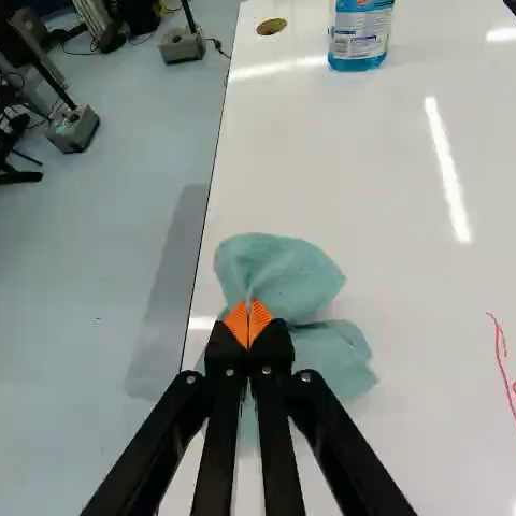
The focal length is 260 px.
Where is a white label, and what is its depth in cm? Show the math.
Pixel: (360, 36)
Edges: (333, 33), (388, 33)
Size in pixels = 388 − 333 = 55 px
Real size ≈ 9.7 cm
Depth = focal length × real size / size in pixels = 260 × 9.7 / 55 = 45.9 cm
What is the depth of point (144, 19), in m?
2.583
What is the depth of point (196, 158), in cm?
161.3
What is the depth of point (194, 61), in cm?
213.5
